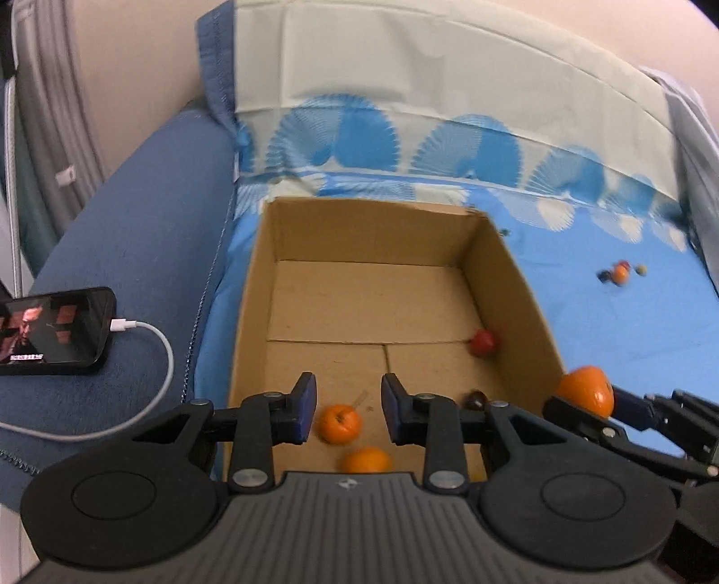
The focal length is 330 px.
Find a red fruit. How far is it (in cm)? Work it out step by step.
Location: (484, 342)
Endpoints: (473, 356), (494, 333)
Size in the image = √((494 - 473)² + (356 - 333)²) = 31 px
Real size ≈ 3.7 cm
Distance from the camera = focal length × real size / size in the image = 330 × 3.7 / 31 = 39.4 cm
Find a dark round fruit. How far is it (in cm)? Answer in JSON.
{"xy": [477, 399], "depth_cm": 32.3}
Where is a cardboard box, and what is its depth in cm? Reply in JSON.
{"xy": [517, 288], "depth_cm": 34.4}
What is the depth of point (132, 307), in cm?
25.5
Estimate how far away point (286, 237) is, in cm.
43.0
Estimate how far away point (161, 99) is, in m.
0.65
